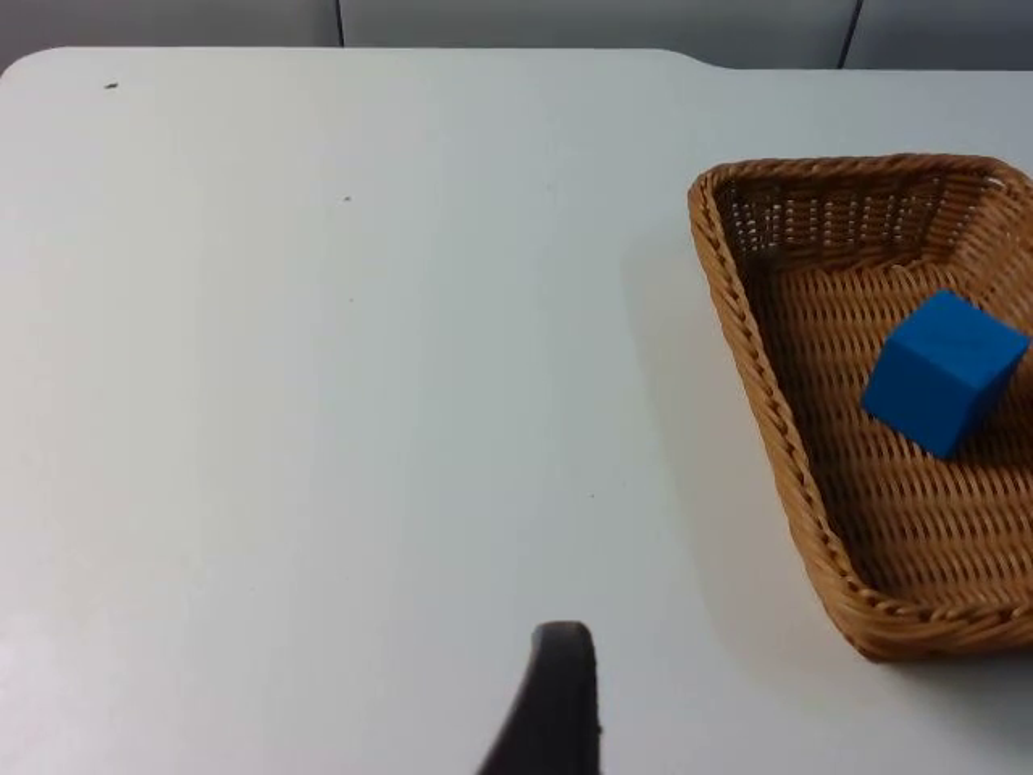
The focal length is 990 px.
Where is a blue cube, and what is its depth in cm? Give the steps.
Location: (945, 372)
Opposite edges: (903, 434), (979, 309)
Apparent span = sqrt((979 - 903)**2 + (434 - 309)**2) = 146 px
Physical span ~ 7.1 cm
Depth = focal length * physical span / apparent span = 990 * 7.1 / 146 = 48.1 cm
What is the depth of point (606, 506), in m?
0.487
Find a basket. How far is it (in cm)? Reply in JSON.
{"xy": [759, 346], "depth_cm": 47.3}
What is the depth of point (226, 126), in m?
0.692
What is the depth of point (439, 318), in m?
0.571
